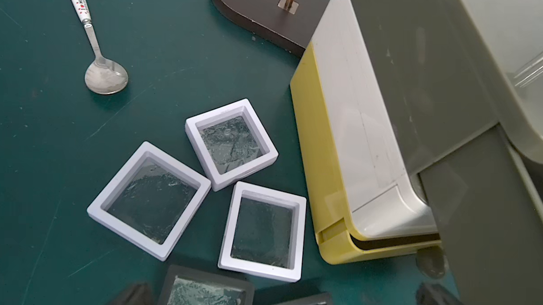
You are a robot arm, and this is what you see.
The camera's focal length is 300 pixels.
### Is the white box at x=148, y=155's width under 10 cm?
Yes.

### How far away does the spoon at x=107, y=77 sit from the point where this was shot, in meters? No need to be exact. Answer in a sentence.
The spoon at x=107, y=77 appears at a camera distance of 0.28 m.

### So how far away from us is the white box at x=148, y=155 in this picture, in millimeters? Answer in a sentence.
In camera coordinates, the white box at x=148, y=155 has a depth of 264 mm.

